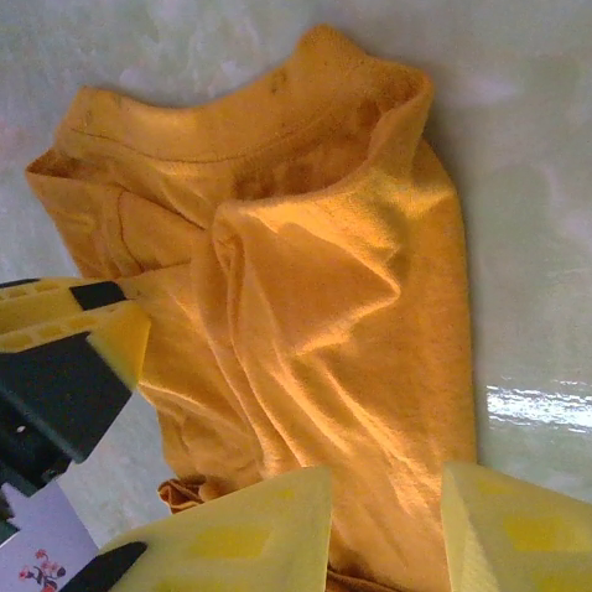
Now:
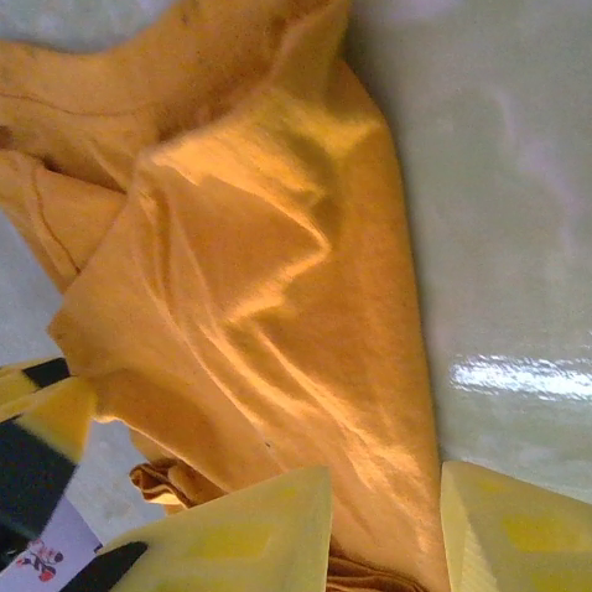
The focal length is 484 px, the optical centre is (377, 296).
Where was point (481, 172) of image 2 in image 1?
[527, 231]
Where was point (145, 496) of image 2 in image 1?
[173, 511]
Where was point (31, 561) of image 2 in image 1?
[34, 575]
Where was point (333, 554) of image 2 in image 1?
[362, 576]
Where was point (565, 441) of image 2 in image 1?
[590, 470]
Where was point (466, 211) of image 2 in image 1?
[511, 262]
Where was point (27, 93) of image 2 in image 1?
[103, 133]
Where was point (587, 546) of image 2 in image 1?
on the gripper
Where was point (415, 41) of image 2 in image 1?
[476, 120]
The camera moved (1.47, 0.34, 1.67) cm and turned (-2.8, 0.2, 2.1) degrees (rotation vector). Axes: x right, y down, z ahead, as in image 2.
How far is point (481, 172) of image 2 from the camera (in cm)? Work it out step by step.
Same point in image 1: (527, 231)
Lens distortion: small
With the camera's turn undone = (527, 231) rotated by (2.8, -0.2, -2.1) degrees = (523, 201)
Disparity in x = 523 − 481 = 42 px
Pixels from centre = 523 − 377 = 146 px
Depth = (focal length × move right − pixels from centre × move ahead) / disparity = (484 × 1.47 − 146 × 1.67) / 42 = (711.48 − 243.82) / 42 = 467.66 / 42 = 11.1 cm
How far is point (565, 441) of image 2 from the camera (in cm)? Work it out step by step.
Same point in image 1: (590, 470)
Lens distortion: small
With the camera's turn undone = (590, 470) rotated by (2.8, -0.2, -2.1) degrees = (590, 436)
Disparity in x = 590 − 565 = 25 px
Pixels from centre = 590 − 377 = 213 px
Depth = (focal length × move right − pixels from centre × move ahead) / disparity = (484 × 1.47 − 213 × 1.67) / 25 = (711.48 − 355.71) / 25 = 355.77 / 25 = 14.2 cm
